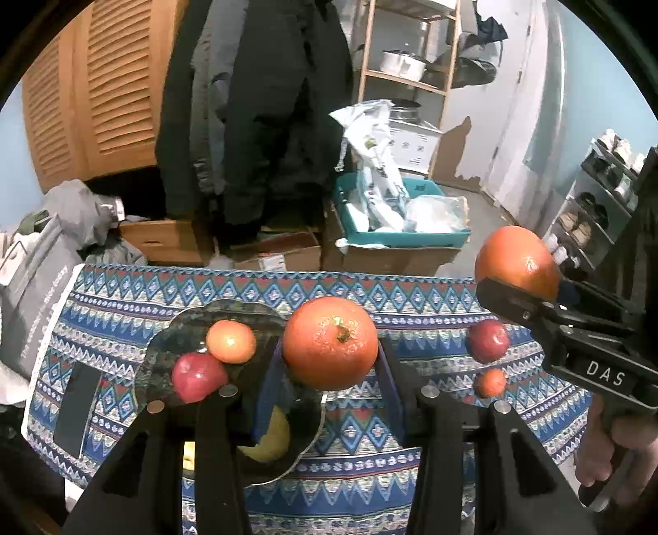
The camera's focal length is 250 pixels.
How much distance separates the camera from the cloth at column 370, row 485? Use cm. Roughly is fine.
=> 20
ok so the plate at column 181, row 333 and pixel column 391, row 405, which one is further away from the camera in this shot
=> plate at column 181, row 333
For this image, is the small orange at column 230, row 342 less than 10 centimeters away from the camera?
=> No
